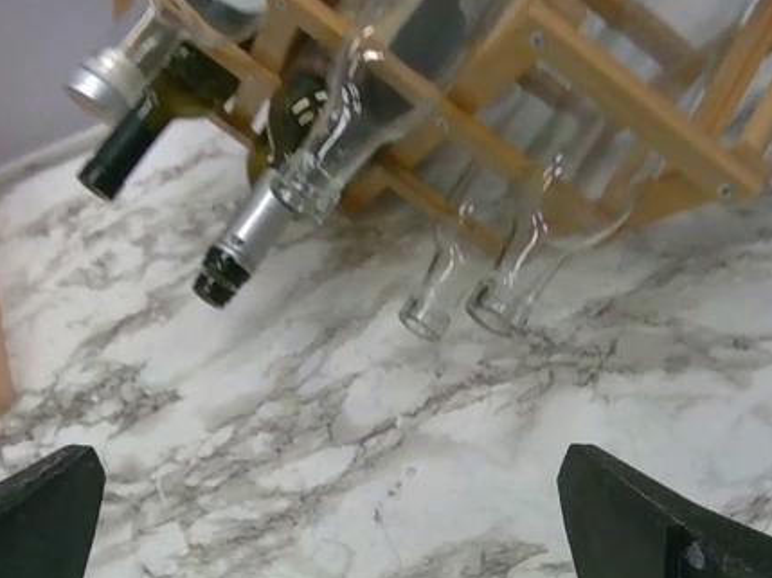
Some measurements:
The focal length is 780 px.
Query: narrower than 0.074 metres, the silver cap located at (110, 81)?
Options: Yes | No
Result: Yes
Query: Please report the distance between the lens and the silver cap located at (110, 81).
Options: 0.222 metres | 0.417 metres
Result: 0.417 metres
